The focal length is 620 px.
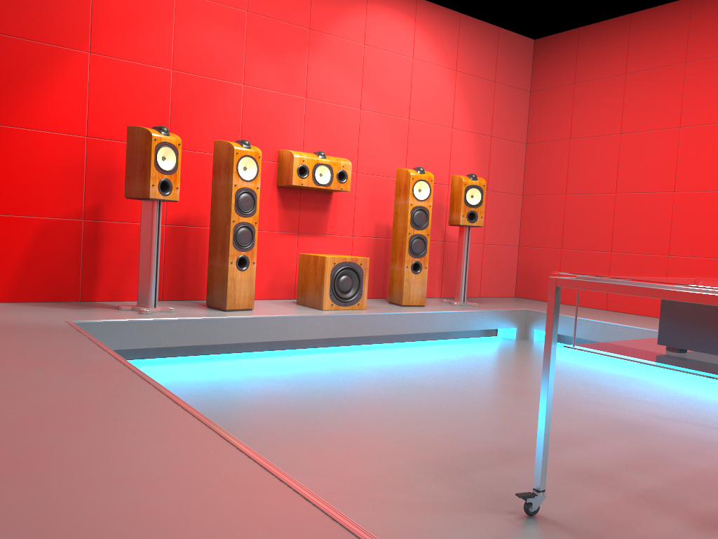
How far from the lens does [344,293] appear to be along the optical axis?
4215 mm

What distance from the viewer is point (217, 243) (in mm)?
3825

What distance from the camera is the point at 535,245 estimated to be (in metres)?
5.95

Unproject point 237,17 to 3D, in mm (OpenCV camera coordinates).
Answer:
(-830, -1716, 4244)

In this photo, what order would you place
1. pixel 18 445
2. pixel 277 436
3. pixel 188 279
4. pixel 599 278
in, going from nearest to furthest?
pixel 18 445 < pixel 599 278 < pixel 277 436 < pixel 188 279

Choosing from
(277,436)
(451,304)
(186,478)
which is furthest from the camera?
(451,304)

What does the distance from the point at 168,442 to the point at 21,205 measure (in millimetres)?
2716

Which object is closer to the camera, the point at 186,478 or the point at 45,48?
the point at 186,478

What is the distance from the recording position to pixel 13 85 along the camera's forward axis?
3.51 m

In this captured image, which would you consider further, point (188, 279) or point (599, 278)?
point (188, 279)

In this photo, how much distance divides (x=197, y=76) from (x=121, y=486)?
3.43 metres

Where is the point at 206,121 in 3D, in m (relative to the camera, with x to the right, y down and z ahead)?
(-1.02, -1.00, 4.18)

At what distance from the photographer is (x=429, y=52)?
5255mm

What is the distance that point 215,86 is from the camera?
419 cm

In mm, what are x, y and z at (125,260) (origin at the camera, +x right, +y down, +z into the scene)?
(-1481, -55, 3937)

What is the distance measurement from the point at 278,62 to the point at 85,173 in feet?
5.11

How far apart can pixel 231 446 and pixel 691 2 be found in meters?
5.05

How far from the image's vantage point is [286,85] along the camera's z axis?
4.50 meters

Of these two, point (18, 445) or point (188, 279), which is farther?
point (188, 279)

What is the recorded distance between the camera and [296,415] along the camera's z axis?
2.58 metres

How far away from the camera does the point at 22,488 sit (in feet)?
3.78

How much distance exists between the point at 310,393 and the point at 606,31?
14.1ft

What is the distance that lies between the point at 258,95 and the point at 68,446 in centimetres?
340
